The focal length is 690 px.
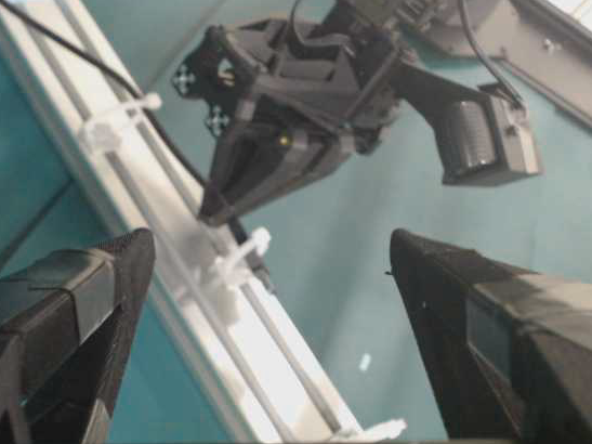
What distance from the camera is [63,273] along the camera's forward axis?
115 millimetres

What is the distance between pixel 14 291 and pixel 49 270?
12 mm

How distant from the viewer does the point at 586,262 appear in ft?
2.000

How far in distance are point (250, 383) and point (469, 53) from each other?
0.435 m

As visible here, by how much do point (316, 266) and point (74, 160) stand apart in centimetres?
17.4

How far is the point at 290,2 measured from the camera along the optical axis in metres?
0.615

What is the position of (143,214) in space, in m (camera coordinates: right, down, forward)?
(-0.090, -0.004, 0.406)

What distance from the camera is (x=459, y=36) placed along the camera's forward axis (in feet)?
2.235

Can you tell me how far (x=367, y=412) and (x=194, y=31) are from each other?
316 mm

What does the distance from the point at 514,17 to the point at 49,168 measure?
1.767 ft

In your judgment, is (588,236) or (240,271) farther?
(588,236)

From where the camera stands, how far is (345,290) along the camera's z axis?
47.7 centimetres

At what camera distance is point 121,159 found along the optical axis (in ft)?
1.361

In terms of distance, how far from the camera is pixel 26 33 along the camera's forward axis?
1.434 ft

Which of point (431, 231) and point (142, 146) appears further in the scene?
point (431, 231)

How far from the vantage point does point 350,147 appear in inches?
13.63

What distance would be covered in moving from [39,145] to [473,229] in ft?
1.113

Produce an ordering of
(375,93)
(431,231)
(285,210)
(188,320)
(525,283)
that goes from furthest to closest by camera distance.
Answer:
(431,231), (285,210), (188,320), (375,93), (525,283)

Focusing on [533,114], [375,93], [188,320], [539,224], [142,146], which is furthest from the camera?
[533,114]

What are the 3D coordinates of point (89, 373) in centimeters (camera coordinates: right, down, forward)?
(-3.9, 2.9, 13.0)

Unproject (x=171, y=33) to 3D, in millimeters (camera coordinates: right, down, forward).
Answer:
(-96, -146, 530)

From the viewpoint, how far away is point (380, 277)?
1.629 ft

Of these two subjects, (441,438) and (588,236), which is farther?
(588,236)
